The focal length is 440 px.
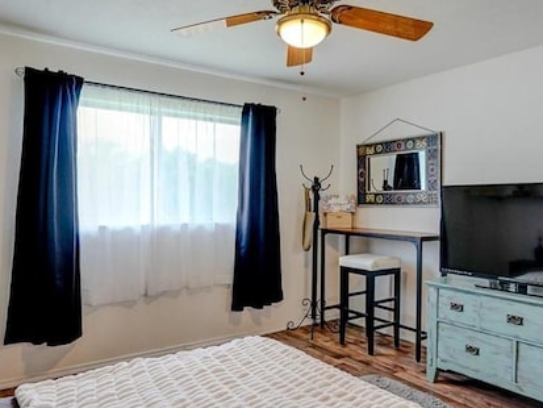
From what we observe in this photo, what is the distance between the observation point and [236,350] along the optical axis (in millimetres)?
2048

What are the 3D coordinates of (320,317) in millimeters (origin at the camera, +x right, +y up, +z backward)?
(514, -1199, -4570)

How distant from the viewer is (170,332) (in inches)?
148

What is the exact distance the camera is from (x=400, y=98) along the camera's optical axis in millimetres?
4236

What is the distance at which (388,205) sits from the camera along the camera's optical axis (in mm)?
4341

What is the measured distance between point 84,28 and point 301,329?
127 inches

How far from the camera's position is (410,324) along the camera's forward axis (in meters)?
4.06

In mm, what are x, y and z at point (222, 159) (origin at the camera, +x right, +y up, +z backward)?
(-430, 387, -3980)

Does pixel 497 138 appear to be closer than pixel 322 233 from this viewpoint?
Yes

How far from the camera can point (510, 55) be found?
333cm

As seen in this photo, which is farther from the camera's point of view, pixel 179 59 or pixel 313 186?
pixel 313 186

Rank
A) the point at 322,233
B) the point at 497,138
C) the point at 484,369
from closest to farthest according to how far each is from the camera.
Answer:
the point at 484,369 < the point at 497,138 < the point at 322,233

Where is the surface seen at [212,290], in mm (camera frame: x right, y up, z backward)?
(-533, -784, -3986)

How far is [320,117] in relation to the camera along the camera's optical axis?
473 centimetres

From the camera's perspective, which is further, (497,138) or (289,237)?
(289,237)

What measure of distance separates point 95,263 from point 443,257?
8.70 feet

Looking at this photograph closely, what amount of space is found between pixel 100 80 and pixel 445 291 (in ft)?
9.86

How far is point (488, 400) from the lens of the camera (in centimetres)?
280

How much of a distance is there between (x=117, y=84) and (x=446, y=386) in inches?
131

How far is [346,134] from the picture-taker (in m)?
4.83

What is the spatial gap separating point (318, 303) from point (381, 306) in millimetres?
710

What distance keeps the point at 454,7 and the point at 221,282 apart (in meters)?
2.77

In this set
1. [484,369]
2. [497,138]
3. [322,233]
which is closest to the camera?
[484,369]
